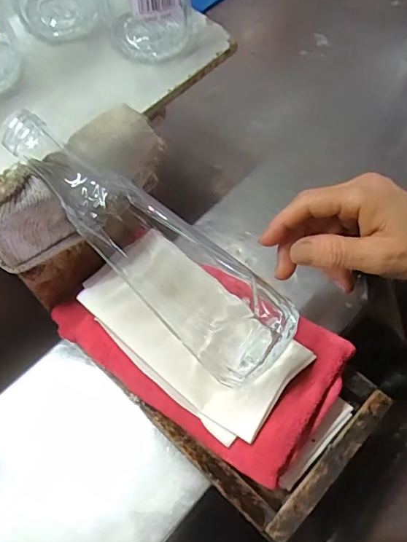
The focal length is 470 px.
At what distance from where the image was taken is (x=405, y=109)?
523 mm

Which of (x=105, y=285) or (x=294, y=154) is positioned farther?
(x=294, y=154)

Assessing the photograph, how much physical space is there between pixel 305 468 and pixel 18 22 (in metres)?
0.395

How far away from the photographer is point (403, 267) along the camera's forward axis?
0.983 feet

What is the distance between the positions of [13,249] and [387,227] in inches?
9.19

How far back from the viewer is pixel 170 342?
0.322m

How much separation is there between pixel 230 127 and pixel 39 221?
273mm

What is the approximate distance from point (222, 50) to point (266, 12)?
11.68 inches

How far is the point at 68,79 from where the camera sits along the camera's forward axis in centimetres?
36.3

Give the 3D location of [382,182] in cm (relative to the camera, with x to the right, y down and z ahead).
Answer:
(11.4, -5.6, 30.4)

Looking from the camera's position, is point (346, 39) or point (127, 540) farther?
point (346, 39)

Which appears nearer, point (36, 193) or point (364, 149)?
point (36, 193)

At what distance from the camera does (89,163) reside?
0.967ft

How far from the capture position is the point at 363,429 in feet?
1.007

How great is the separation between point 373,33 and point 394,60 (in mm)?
60

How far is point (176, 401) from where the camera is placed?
31.0 cm

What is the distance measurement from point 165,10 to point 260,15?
1.126ft

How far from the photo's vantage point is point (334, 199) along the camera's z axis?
0.307 m

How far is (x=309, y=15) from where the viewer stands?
609 millimetres

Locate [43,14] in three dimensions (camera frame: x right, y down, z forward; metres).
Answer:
(-0.129, -0.206, 0.379)

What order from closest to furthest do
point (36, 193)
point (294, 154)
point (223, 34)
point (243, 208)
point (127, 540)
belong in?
1. point (36, 193)
2. point (127, 540)
3. point (223, 34)
4. point (243, 208)
5. point (294, 154)

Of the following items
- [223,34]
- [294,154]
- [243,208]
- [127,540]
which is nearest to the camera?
[127,540]

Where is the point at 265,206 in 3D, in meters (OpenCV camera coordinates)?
(0.059, -0.062, 0.452)
